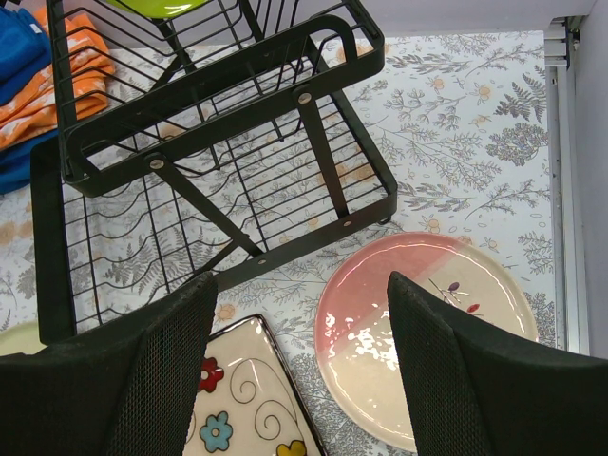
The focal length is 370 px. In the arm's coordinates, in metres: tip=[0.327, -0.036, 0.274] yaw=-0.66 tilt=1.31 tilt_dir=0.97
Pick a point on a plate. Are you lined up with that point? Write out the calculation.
Plate: pixel (353, 334)
Where the gripper would land if lowered straight down: (356, 354)
Error right in the picture ≈ -0.001 m
Error up in the picture ≈ 0.019 m
Picture right, in the arm's axes = (cos(yaw), sin(yaw)) = (cos(-0.66), sin(-0.66)) = (0.790, -0.613)
Picture up, in the arm's axes = (-sin(yaw), cos(yaw)) = (0.613, 0.790)
Move = error right · picture right + error up · picture up = -0.001 · (0.790, -0.613) + 0.019 · (0.613, 0.790) = (0.011, 0.016) m
Target = tip + move = (0.327, -0.036) + (0.011, 0.016) = (0.338, -0.020) m
Distance to move = √(0.011² + 0.016²) = 0.019 m
Lined up (within 0.02 m)? 0.019 < 0.02, so yes
